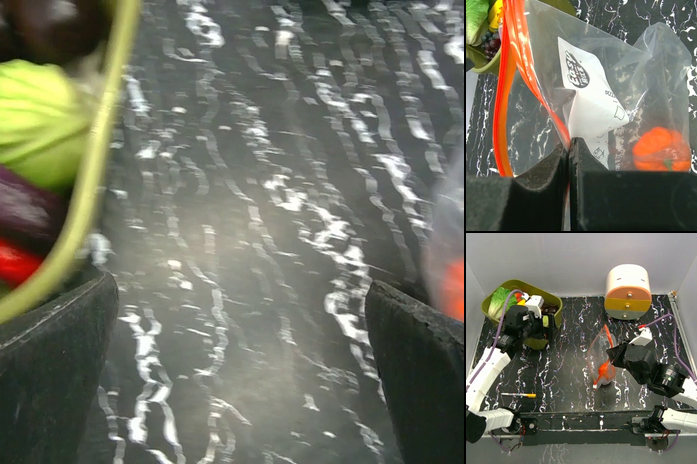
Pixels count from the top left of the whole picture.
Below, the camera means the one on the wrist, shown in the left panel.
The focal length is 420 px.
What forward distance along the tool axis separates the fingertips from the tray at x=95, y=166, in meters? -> 0.089 m
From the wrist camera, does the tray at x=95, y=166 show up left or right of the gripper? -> left
